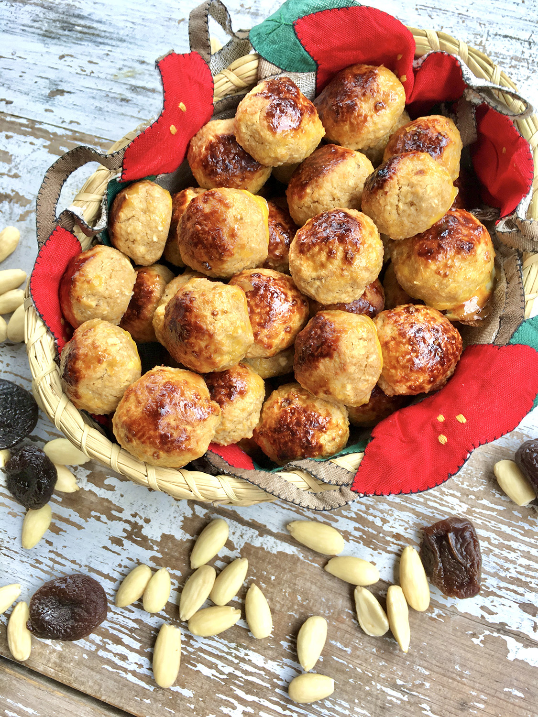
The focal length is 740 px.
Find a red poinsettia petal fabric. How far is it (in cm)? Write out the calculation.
Position in the image: (173, 117)
Endpoints: (140, 179), (202, 58)
Size in pixels = √((202 - 140)² + (179 - 58)²) = 136 px
Real size ≈ 4.6 cm
Distance from the camera = focal length · real size / size in pixels = 740 · 4.6 / 136 = 25.0 cm
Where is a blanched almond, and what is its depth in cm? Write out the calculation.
Position in the image: (398, 616)
Endpoints: (393, 585), (404, 652)
Size in pixels = √((404 - 393)² + (652 - 585)²) = 68 px
Real size ≈ 2.5 cm
Distance from the camera = focal length · real size / size in pixels = 740 · 2.5 / 68 = 27.2 cm
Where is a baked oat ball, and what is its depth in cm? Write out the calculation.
Position in the image: (166, 417)
Endpoints: (116, 437), (211, 400)
Size in pixels = √((211 - 116)² + (437 - 400)²) = 102 px
Real size ≈ 3.1 cm
Distance from the camera = focal length · real size / size in pixels = 740 · 3.1 / 102 = 22.5 cm
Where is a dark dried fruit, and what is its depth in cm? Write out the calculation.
Position in the image: (453, 557)
Endpoints: (444, 520), (462, 597)
Size in pixels = √((462 - 444)² + (597 - 520)²) = 79 px
Real size ≈ 2.9 cm
Distance from the camera = focal length · real size / size in pixels = 740 · 2.9 / 79 = 27.2 cm
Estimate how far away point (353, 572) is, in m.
0.275
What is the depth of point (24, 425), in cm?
28.9
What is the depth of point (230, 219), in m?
0.230
